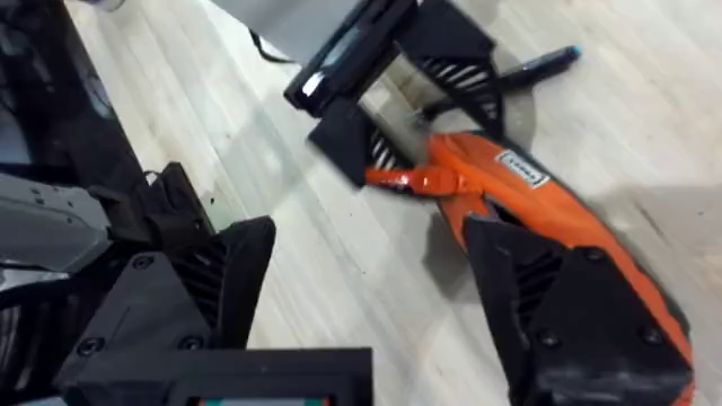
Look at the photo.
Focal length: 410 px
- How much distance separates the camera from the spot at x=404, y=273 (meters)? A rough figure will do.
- About 0.39 meters
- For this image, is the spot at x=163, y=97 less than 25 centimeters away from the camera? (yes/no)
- No
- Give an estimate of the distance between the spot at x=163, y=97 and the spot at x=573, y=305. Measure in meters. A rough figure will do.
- About 0.58 meters
